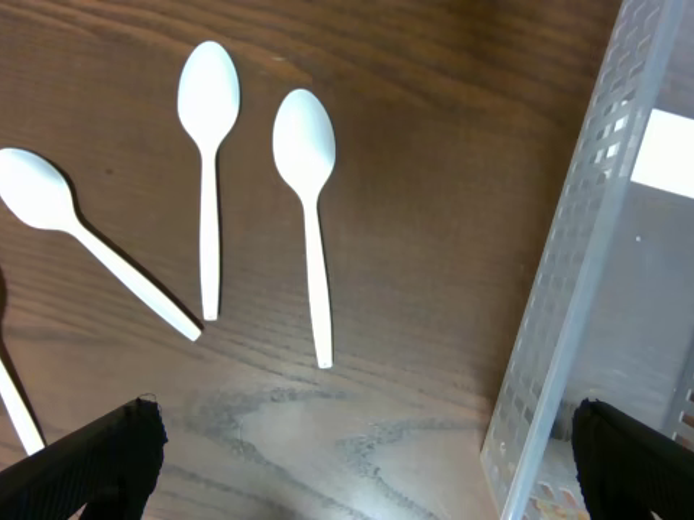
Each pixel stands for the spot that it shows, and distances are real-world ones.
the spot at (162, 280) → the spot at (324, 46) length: 17 cm
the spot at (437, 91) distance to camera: 28 cm
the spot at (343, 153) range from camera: 28 cm
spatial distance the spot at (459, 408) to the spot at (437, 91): 19 cm
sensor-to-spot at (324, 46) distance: 28 cm
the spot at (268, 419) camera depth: 29 cm
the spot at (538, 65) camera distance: 28 cm
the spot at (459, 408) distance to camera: 29 cm
